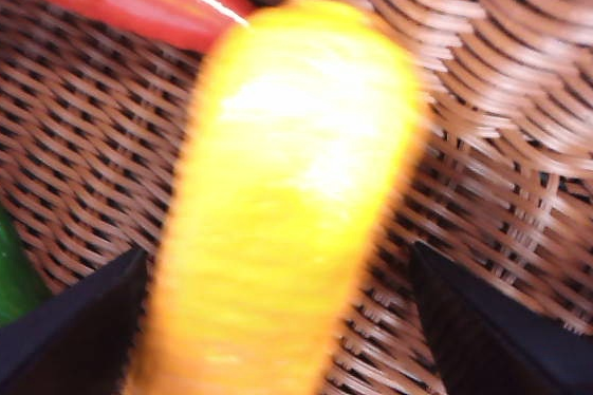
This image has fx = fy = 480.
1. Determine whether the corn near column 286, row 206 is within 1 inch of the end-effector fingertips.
No.
